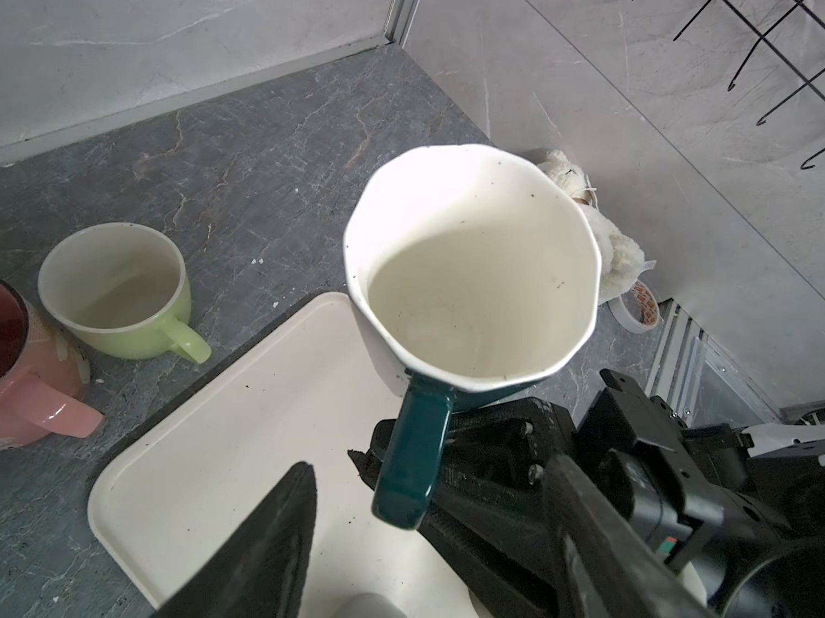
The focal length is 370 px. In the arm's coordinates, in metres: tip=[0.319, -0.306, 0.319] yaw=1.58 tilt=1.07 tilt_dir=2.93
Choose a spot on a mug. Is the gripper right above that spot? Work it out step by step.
Mug: pixel (448, 219)
Going straight down, the gripper lands at: (420, 485)
Offset right in the picture ≈ 0.011 m
Offset up in the picture ≈ 0.091 m
Picture right, in the arm's axes = (cos(yaw), sin(yaw)) = (cos(1.58), sin(1.58)) = (-0.009, 1.000)
Picture up, in the arm's axes = (-sin(yaw), cos(yaw)) = (-1.000, -0.009)
Move = offset right × picture right + offset up × picture up = 0.011 × (-0.009, 1.000) + 0.091 × (-1.000, -0.009) = (-0.091, 0.010) m
Goal = tip + move = (0.319, -0.306) + (-0.091, 0.010) = (0.228, -0.296) m
Distance to move = √((-0.091)² + 0.010²) = 0.092 m
Lined up (within 0.02 m)? 0.092 ≥ 0.02, so no
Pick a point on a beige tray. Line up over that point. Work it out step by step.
Beige tray: pixel (297, 402)
Going straight down, the gripper lands at: (420, 485)
Offset right in the picture ≈ -0.024 m
Offset up in the picture ≈ 0.086 m
Picture right, in the arm's axes = (cos(yaw), sin(yaw)) = (cos(1.58), sin(1.58)) = (-0.009, 1.000)
Picture up, in the arm's axes = (-sin(yaw), cos(yaw)) = (-1.000, -0.009)
Move = offset right × picture right + offset up × picture up = -0.024 × (-0.009, 1.000) + 0.086 × (-1.000, -0.009) = (-0.086, -0.025) m
Goal = tip + move = (0.319, -0.306) + (-0.086, -0.025) = (0.233, -0.331) m
Distance to move = √((-0.086)² + (-0.025)²) = 0.090 m
Lined up already (within 0.02 m)? 0.090 ≥ 0.02, so no
